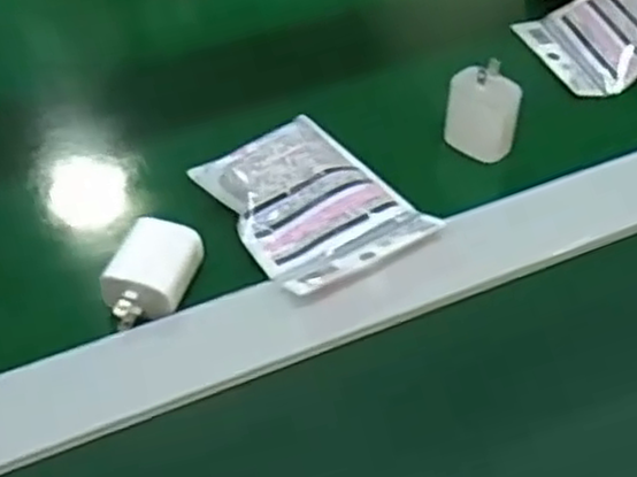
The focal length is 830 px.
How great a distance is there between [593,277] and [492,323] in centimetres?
9.0

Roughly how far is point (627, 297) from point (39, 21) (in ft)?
1.75

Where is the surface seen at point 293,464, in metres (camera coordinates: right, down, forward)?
(-0.020, 0.183, 0.681)

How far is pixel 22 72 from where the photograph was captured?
696mm

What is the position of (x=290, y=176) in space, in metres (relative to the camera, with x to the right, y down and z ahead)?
(-0.017, -0.037, 0.492)

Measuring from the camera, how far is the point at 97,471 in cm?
58.8

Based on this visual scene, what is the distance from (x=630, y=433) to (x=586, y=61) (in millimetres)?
294

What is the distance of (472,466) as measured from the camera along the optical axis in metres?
0.70

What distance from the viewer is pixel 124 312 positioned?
0.44 m

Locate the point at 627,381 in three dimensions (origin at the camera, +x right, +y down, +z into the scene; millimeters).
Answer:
(246, 114, 672)

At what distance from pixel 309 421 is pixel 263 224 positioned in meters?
0.27

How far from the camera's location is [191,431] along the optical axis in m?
0.65

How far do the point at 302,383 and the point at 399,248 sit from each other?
26.8 centimetres

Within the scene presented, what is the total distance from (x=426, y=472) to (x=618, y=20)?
1.273ft

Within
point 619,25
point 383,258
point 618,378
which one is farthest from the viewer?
point 618,378

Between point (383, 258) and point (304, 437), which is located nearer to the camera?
point (383, 258)

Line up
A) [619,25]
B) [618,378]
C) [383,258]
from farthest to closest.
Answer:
[618,378]
[619,25]
[383,258]

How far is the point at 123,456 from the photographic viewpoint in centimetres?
60.7

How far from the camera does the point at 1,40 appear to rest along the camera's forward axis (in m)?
0.68

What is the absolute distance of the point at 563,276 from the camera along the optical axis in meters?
0.69

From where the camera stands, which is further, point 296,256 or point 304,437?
point 304,437

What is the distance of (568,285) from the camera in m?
0.69

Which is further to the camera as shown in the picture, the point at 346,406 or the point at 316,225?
the point at 346,406
